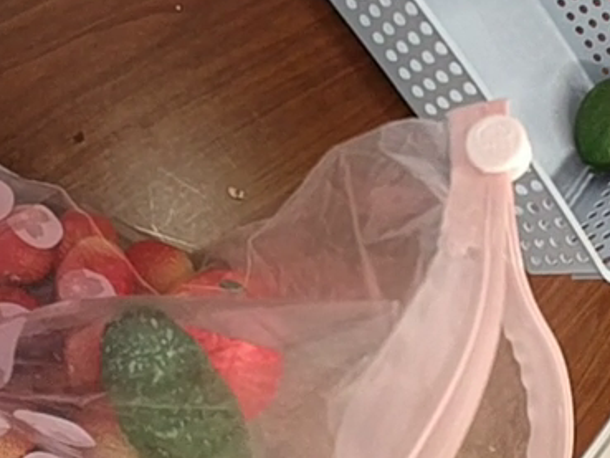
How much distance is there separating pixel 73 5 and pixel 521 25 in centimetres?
35.3

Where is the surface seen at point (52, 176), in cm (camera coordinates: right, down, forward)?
(-14.3, -2.9, 29.3)

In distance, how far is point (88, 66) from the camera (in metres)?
0.306

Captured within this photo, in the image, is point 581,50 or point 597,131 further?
point 581,50

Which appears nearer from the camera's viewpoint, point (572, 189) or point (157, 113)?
point (157, 113)

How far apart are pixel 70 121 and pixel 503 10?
349 mm

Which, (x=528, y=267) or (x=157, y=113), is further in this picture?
(x=528, y=267)

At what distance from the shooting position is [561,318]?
0.411 metres

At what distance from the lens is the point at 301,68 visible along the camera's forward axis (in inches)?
13.94

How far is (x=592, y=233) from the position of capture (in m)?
0.377

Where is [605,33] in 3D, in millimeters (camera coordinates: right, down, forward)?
(257, -168, 410)

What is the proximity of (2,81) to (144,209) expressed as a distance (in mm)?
115

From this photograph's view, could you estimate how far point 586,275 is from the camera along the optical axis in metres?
0.333

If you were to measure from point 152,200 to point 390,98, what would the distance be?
0.176m

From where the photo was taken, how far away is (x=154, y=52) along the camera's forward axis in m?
0.321

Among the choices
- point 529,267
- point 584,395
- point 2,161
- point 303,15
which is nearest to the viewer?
point 2,161

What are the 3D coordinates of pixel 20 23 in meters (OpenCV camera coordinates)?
(-0.174, -0.121, 0.293)

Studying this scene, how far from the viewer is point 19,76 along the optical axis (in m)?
0.291

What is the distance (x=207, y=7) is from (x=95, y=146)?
11.5 centimetres

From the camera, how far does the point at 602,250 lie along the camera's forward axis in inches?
13.73

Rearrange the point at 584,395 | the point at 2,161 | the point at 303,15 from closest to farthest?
the point at 2,161 < the point at 303,15 < the point at 584,395

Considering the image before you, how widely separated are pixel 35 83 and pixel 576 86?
42.9 centimetres

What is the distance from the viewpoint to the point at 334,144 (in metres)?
0.357
